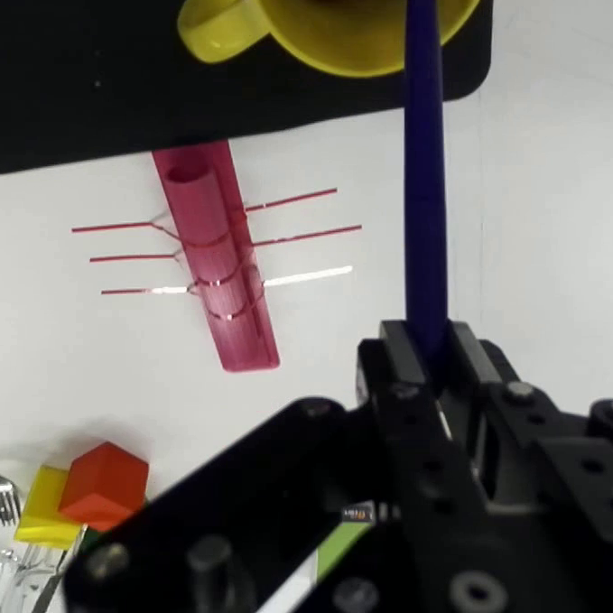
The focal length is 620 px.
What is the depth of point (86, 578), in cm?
8.0
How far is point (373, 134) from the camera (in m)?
0.34
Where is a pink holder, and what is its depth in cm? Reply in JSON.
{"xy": [216, 260], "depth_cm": 37.0}
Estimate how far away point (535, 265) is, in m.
0.41
